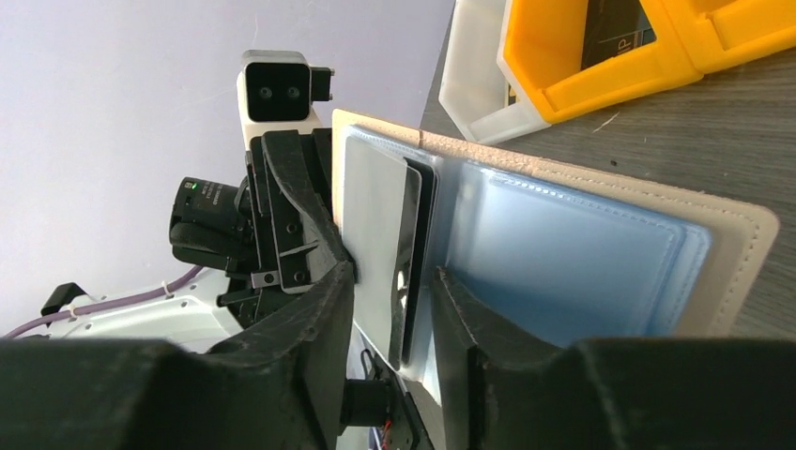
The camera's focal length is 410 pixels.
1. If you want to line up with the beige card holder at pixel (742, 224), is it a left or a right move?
Right.
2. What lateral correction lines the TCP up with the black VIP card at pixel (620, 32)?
16.0 cm right, more or less.
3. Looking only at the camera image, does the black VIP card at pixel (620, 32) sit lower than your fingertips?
No.
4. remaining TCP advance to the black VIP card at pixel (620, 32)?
About 20.9 cm along the axis.
